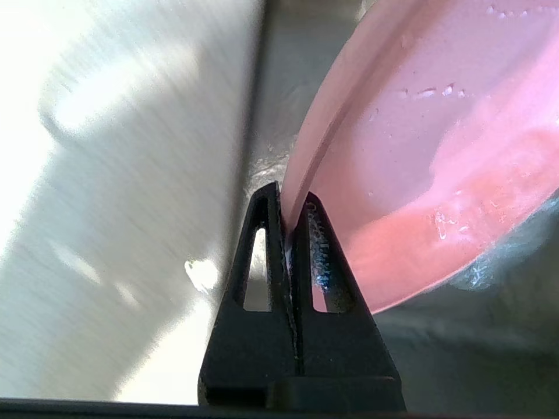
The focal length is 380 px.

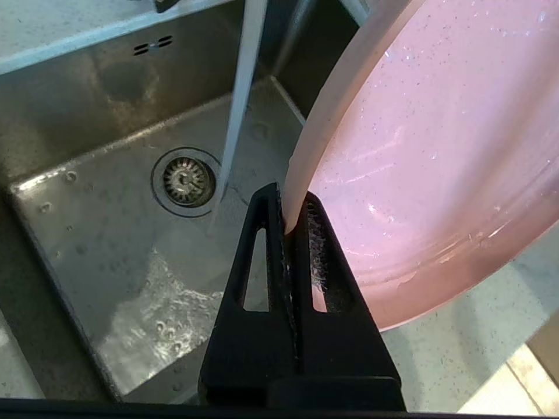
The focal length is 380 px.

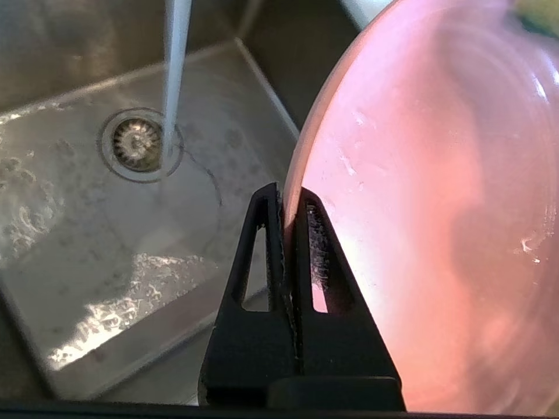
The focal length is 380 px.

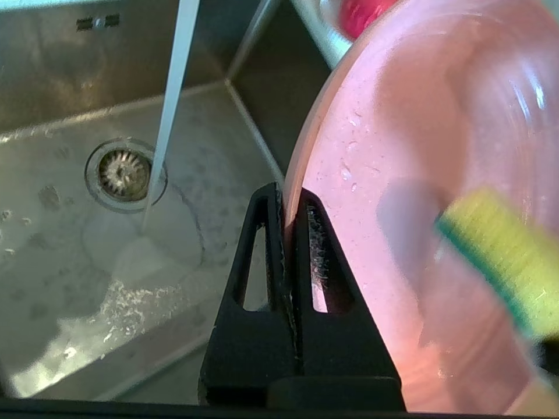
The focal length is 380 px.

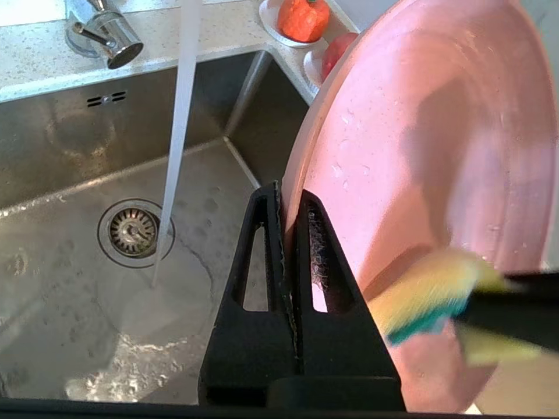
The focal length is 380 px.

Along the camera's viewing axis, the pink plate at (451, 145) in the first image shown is 175 mm out.
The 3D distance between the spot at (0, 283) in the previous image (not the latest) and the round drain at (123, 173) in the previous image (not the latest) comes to 205 mm.
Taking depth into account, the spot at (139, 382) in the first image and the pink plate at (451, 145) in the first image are 224 mm apart.
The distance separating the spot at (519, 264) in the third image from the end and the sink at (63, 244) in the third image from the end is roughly 444 mm.
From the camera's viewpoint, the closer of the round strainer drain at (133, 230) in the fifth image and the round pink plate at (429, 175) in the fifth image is the round pink plate.
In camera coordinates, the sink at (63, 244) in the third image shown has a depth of 428 mm.
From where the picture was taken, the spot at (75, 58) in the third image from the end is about 444 mm away.
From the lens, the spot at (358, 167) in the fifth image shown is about 171 mm away.
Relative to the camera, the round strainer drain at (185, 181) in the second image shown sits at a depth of 555 mm.
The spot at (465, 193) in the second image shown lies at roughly 200 mm from the camera.
